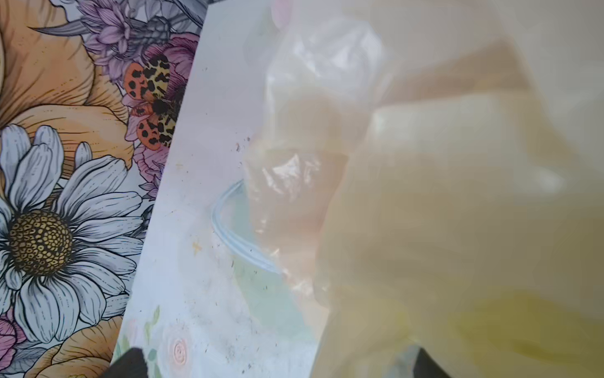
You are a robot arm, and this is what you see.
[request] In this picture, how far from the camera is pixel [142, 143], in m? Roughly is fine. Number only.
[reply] 0.49
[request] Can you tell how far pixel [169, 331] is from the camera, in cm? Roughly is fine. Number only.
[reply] 37
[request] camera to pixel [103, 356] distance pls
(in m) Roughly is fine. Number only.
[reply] 0.51
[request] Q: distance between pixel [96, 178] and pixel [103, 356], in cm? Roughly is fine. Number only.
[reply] 34
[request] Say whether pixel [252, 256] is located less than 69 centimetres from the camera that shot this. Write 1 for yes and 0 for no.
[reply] 1
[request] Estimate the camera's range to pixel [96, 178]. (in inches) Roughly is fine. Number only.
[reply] 17
